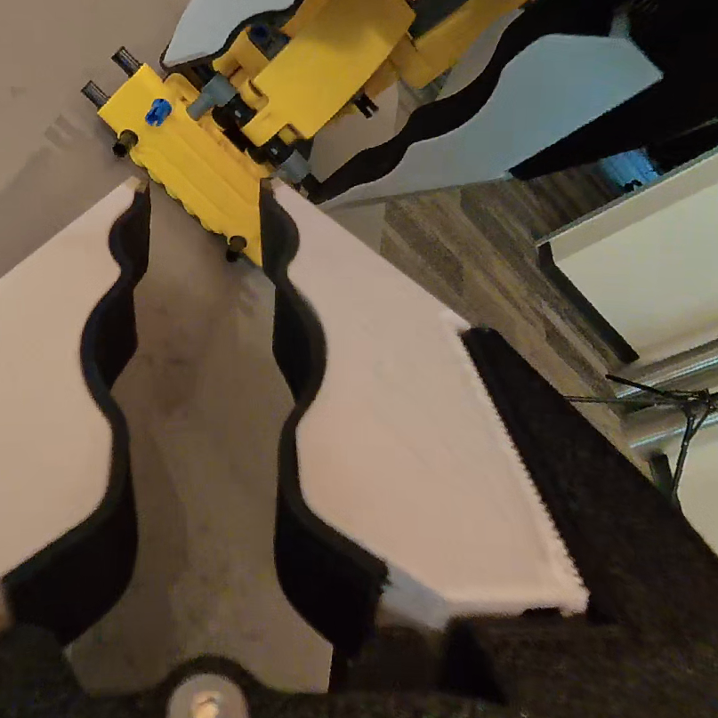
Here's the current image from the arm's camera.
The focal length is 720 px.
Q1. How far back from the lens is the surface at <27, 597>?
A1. Approx. 64 millimetres.

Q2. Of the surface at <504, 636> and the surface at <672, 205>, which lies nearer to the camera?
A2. The surface at <504, 636>.

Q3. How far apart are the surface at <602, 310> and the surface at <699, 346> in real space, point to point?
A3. Approx. 356 millimetres.

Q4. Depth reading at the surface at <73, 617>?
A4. Approx. 72 millimetres.

